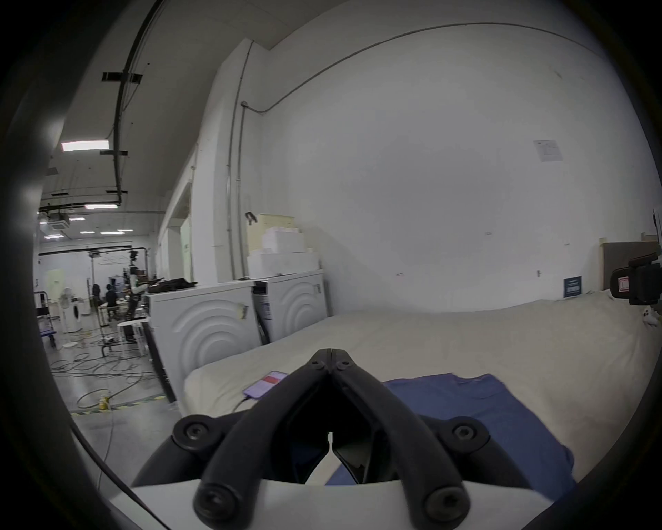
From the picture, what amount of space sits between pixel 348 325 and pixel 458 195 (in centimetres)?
107.9

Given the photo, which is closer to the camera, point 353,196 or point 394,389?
point 394,389

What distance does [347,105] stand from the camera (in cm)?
141.3

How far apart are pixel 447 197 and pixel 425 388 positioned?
44.70 inches

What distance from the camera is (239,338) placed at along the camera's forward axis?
2.952ft

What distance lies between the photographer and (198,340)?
28.02 inches

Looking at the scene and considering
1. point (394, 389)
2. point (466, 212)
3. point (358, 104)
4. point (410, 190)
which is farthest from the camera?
point (358, 104)

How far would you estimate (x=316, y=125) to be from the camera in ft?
5.349

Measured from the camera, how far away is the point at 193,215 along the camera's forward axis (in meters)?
2.007

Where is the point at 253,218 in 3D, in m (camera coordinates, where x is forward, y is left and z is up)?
(1.460, 0.626, 0.376)

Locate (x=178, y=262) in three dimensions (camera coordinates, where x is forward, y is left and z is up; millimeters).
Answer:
(3571, 3481, 78)

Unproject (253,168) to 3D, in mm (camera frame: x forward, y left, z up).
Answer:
(2066, 946, 1172)

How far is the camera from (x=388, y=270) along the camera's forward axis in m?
1.369

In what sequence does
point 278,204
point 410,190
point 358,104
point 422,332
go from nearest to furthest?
point 422,332, point 410,190, point 358,104, point 278,204

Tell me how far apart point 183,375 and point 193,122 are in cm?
421.4

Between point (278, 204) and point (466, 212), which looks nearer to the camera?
point (466, 212)

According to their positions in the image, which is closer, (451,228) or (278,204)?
(451,228)

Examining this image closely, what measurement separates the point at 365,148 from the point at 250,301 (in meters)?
1.391

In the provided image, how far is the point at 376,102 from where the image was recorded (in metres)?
1.252

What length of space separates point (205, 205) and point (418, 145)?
2.082 meters

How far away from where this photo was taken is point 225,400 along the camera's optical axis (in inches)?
17.85

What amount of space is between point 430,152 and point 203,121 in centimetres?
321.8

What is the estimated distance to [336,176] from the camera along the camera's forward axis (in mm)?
1554
